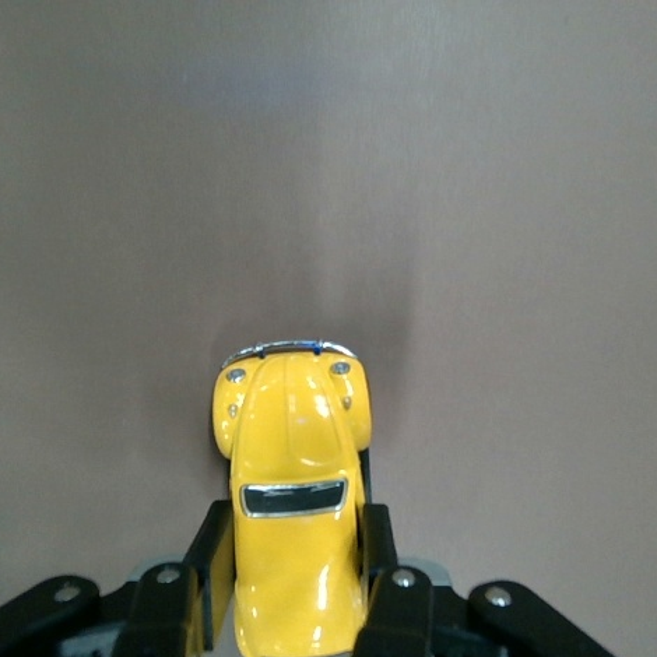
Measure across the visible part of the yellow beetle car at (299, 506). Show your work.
True size ≈ 3.5 cm
Endpoints: (234, 506), (361, 506)
Size in the image = 361 - 234 = 127 px
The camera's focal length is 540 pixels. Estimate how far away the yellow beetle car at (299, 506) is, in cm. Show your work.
Depth = focal length × true size / size in the image = 540 × 3.5 / 127 = 14.9 cm
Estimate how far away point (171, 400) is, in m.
0.171
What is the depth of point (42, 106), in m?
0.161
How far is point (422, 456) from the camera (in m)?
0.180
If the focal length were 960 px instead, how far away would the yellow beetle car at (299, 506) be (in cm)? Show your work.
Depth = focal length × true size / size in the image = 960 × 3.5 / 127 = 26.5 cm
